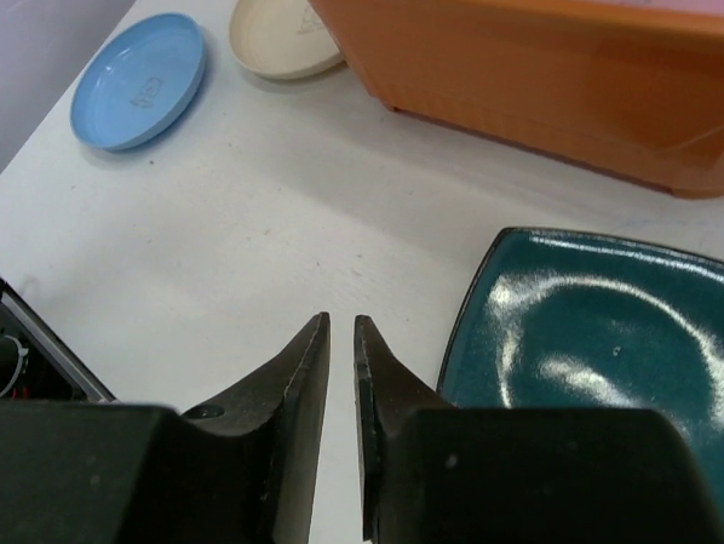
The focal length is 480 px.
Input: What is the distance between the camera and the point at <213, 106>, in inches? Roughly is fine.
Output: Close to 21 in.
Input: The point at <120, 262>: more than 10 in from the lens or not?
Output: Yes
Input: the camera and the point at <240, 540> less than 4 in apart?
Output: Yes
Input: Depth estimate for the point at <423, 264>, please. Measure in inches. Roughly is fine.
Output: Around 15 in.
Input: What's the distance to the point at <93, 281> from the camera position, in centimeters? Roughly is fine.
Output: The camera is 50 cm from the point at <93, 281>.
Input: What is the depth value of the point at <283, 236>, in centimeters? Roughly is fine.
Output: Roughly 43 cm.
